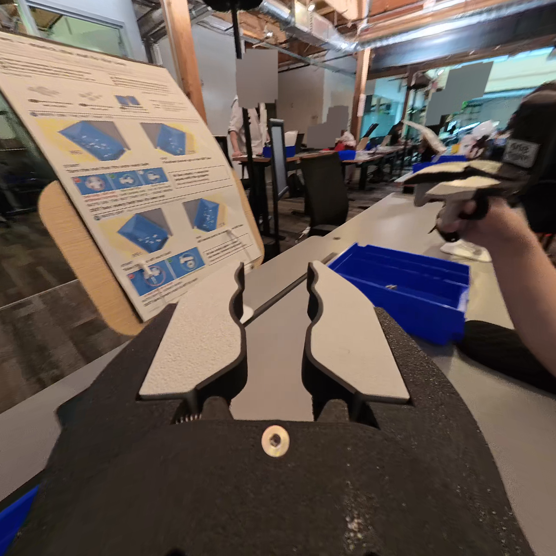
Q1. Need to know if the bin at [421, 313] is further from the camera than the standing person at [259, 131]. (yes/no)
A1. no

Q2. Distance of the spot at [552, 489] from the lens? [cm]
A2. That's 28.1 cm.

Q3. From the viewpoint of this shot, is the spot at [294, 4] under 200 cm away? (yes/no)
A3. no

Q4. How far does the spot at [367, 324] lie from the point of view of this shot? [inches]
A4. Maybe 3.4 in.

